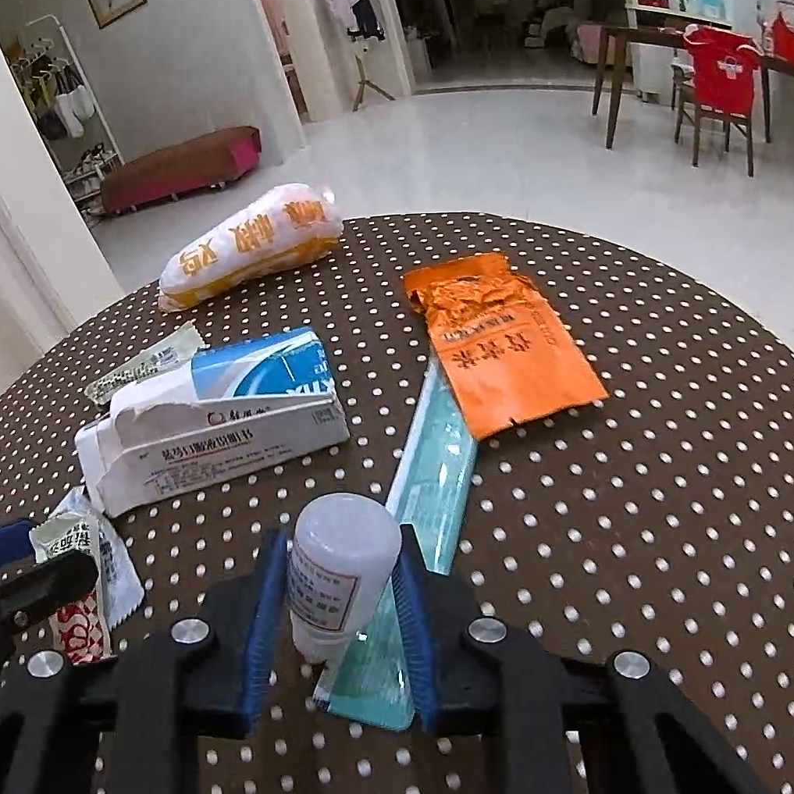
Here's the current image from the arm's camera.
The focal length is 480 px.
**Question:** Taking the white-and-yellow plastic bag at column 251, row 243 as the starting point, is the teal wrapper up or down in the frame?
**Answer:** down

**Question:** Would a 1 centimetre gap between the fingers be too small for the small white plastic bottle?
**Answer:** Yes.

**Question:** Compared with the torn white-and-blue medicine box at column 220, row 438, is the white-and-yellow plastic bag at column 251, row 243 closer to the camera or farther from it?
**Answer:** farther

